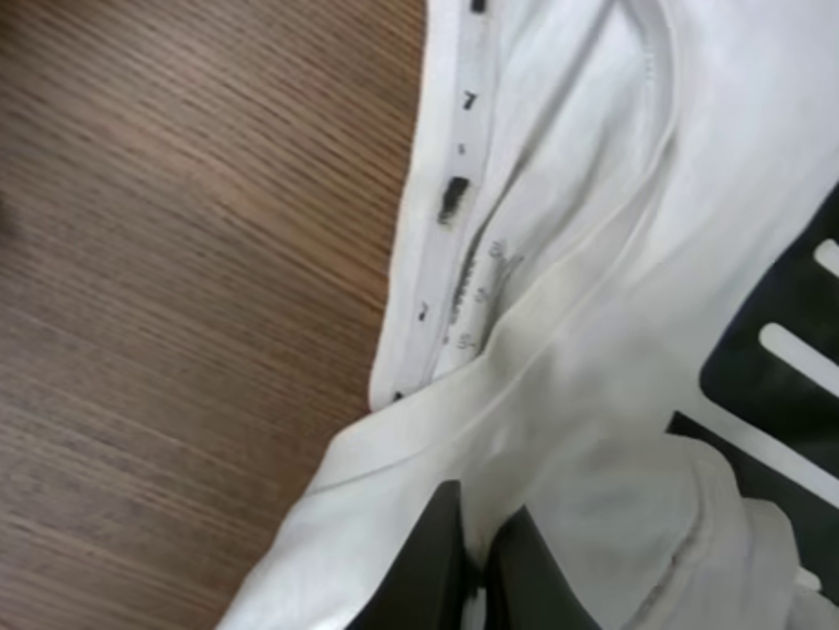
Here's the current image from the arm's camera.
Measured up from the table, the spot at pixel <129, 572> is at 0 mm.
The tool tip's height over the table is 73 mm.
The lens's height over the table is 164 mm.
